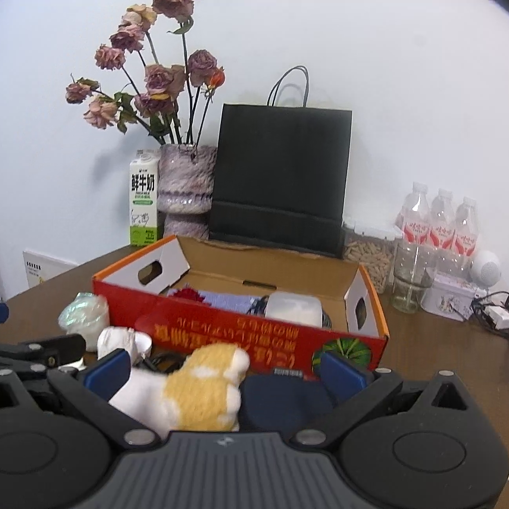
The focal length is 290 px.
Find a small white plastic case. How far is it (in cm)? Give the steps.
Position in the image: (285, 306)
Edges: (267, 304), (322, 312)
Span in the image = √((322 − 267)² + (312 − 304)²) = 56 px
Actual span ≈ 6.5 cm
Distance from the camera = focal length × actual span / span in the image = 290 × 6.5 / 56 = 33.7 cm
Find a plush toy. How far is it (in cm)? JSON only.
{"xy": [196, 398], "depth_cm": 19.2}
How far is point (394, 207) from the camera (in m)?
0.538
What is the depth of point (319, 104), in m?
0.519
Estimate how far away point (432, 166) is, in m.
0.469
